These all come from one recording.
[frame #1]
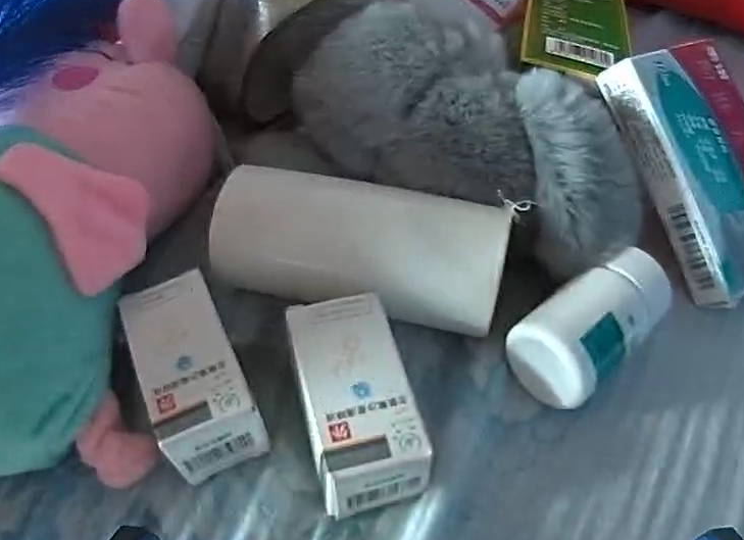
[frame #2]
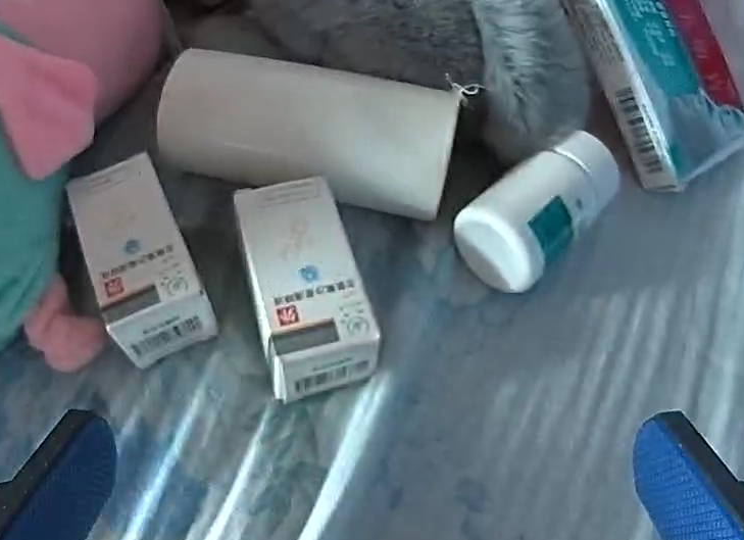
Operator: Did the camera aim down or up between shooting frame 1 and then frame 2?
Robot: Down.
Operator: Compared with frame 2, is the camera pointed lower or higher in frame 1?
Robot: Higher.
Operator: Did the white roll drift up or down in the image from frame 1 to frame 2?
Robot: Up.
